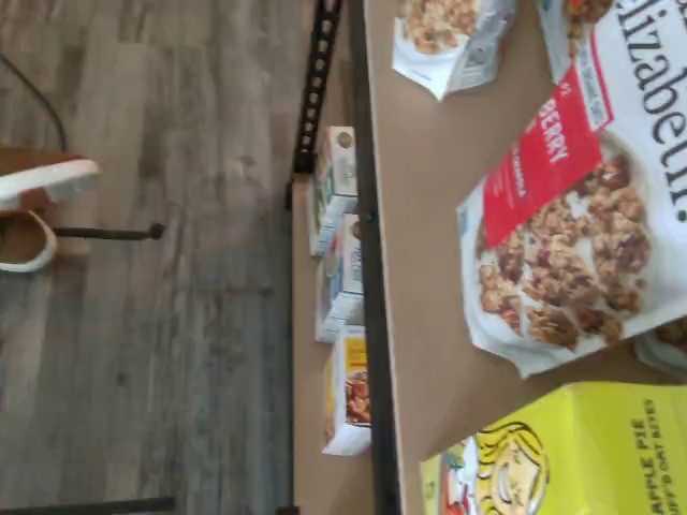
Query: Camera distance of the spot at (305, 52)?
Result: 57.4 inches
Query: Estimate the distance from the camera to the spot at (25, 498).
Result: 37.6 inches
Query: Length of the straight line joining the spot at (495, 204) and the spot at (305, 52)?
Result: 47.5 inches
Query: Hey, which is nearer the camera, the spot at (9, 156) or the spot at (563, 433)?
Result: The spot at (563, 433)
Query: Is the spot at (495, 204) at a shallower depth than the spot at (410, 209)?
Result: Yep
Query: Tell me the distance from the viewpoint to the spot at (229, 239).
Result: 47.5 inches
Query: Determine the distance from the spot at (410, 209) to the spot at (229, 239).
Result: 33.0 inches
